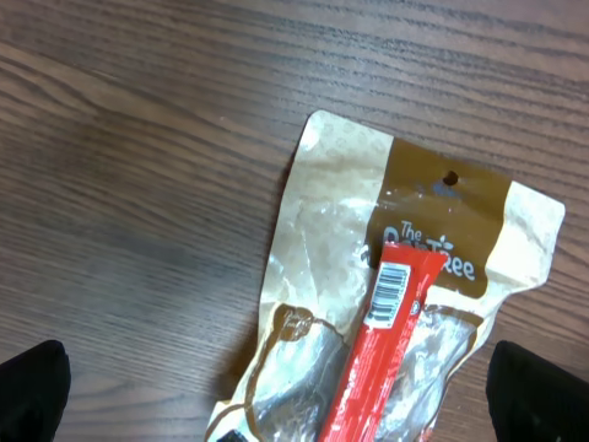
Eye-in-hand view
(1) Work out how far the brown-and-white snack pouch is from the camera's viewpoint. In centimeters, please. No need to be exact. Number only.
Solution: 20
(2) What is the projected distance from the fingertips to the red stick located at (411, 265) along the approach direction, in centimeters? No need to be exact. Number only.
Solution: 9
(3) If the gripper were to line up with the red stick, would it shift left or right?
Solution: right
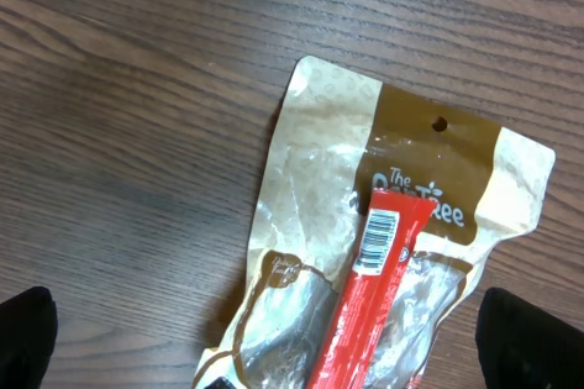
(4) Work out how far the red pack is from the camera's viewpoint. In centimeters, please. No need to be exact. Number only.
Solution: 19
(5) If the gripper were to line up with the red pack, would it shift left or right?
Solution: right
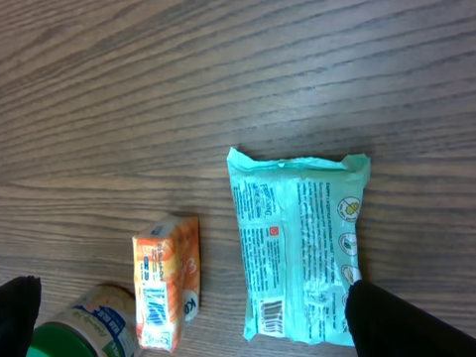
(6) Work out how far the barcode located at (154, 293) is from the camera's viewpoint. In centimeters, please. No need to be exact. Number only.
Solution: 19
(7) If the gripper were to line up with the barcode located at (154, 293), would it shift left or right?
Solution: left
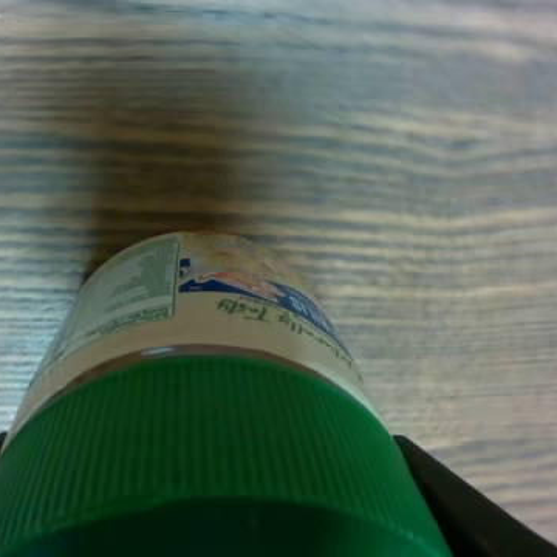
(8) Work out how far the green cap is from the camera's viewpoint. In centimeters, please. No need to be exact. Number only.
Solution: 6
